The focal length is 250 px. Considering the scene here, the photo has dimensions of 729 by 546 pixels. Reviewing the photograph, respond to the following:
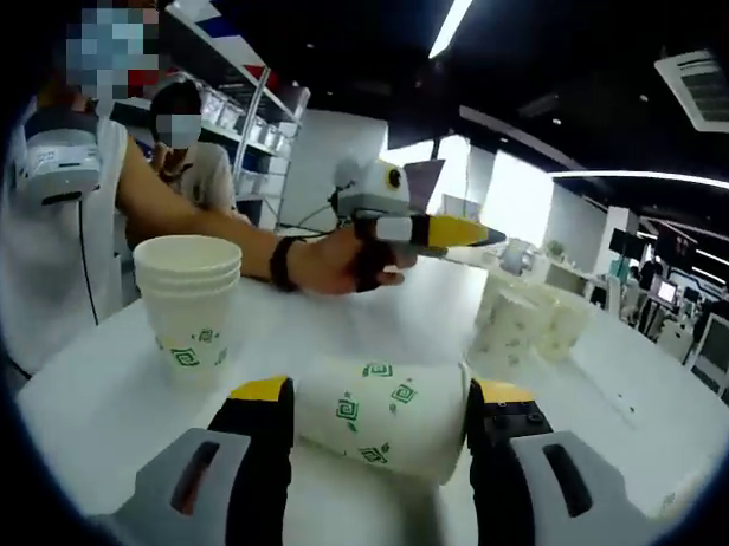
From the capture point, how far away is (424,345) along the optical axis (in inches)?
10.51

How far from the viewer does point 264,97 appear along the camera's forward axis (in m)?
2.03

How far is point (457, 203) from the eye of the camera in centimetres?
413.0

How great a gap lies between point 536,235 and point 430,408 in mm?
5355

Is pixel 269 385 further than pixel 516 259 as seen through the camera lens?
No

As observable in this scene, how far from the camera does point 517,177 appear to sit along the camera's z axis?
394.3cm

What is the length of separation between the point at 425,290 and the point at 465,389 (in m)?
0.38

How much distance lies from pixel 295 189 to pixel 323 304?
4.40 m

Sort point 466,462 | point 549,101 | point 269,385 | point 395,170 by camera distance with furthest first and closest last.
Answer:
point 549,101 > point 395,170 > point 466,462 > point 269,385

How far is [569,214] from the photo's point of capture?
3.94 metres

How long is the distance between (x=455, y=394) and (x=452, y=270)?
65.1cm

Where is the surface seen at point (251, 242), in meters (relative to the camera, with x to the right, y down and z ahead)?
(-0.159, -0.042, 0.327)

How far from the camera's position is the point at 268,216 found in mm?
3502

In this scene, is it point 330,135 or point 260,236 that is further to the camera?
point 330,135

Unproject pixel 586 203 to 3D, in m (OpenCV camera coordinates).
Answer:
(4.904, -1.519, 3.790)

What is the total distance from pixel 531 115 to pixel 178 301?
4.35 m

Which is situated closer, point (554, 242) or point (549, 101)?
point (549, 101)

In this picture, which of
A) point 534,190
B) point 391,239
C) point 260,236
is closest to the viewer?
point 391,239

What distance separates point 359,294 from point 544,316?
0.26m

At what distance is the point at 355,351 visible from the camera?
0.765 ft

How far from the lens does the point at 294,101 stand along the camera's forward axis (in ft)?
9.17

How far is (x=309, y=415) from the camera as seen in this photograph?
104 mm

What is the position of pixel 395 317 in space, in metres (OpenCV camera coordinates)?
(0.041, 0.059, 0.328)
